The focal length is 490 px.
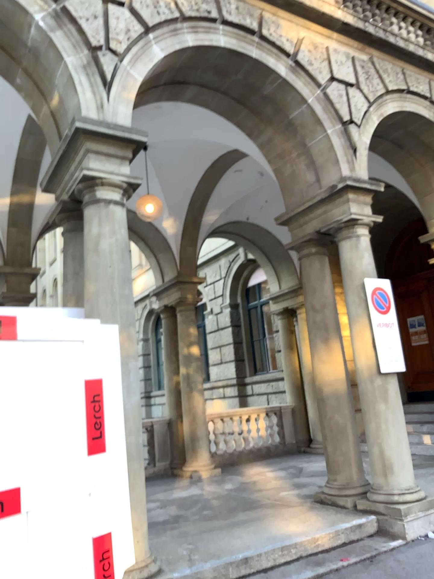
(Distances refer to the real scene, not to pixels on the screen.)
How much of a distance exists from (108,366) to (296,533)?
245 cm

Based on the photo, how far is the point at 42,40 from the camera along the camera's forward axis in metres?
4.20

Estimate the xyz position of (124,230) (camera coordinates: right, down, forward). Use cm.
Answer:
(-75, -43, 395)

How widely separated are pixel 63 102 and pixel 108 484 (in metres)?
3.40

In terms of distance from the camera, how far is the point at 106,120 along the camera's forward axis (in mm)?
4055

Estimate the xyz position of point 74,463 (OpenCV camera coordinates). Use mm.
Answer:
(-905, 1153, 3107)

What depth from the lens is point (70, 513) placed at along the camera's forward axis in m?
3.00

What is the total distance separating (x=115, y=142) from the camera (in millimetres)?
3979

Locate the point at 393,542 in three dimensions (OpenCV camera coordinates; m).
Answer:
(1.64, 2.40, 4.50)

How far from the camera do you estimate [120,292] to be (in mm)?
3805

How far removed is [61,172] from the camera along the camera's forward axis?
4516 mm

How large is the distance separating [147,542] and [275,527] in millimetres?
1232

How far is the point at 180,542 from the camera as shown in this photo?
4258 mm

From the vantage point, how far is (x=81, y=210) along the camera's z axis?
3949mm

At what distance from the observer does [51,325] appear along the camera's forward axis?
3.16m

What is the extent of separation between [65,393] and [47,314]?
53cm

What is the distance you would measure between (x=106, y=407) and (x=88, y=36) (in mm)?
3085
